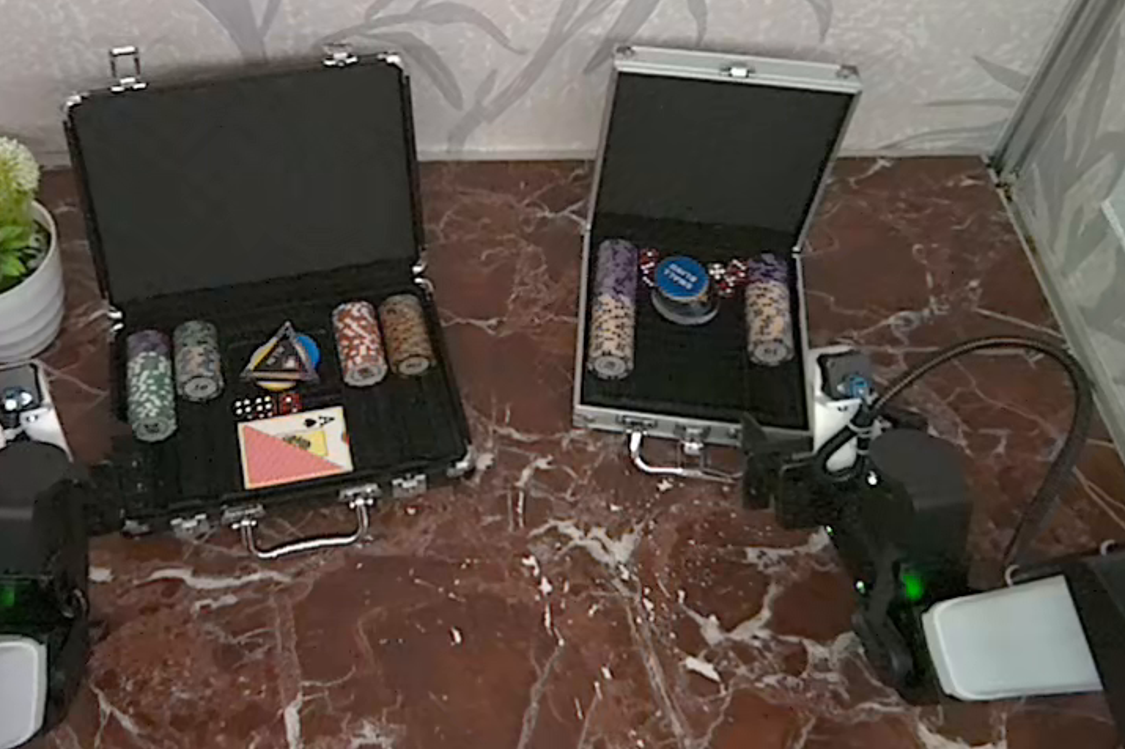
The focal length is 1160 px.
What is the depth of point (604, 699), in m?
0.873
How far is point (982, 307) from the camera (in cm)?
111.3
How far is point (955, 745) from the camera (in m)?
0.855
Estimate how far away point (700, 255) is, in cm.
109.8
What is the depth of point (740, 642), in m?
0.904
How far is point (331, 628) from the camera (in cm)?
91.0
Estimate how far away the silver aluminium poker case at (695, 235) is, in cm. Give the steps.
Edge pixels: (586, 219), (804, 251)
Actual size ≈ 21.2 cm
Apparent size = √((804 − 586)² + (251 − 219)²) = 220 px
Depth = focal length × actual size ÷ apparent size = 1160 × 21.2 ÷ 220 = 111.8 cm
